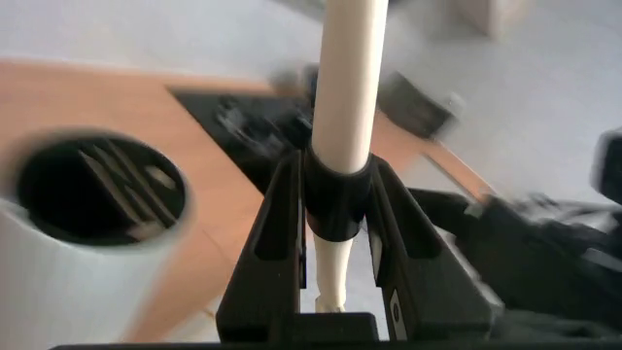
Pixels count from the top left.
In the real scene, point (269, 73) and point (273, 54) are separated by 3.1 in, point to point.
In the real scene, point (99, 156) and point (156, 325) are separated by 9.1 in, point to point.
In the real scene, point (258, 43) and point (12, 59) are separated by 26.6 in, point to point.
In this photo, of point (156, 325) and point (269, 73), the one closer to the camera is point (156, 325).
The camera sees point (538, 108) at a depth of 59.5 in.
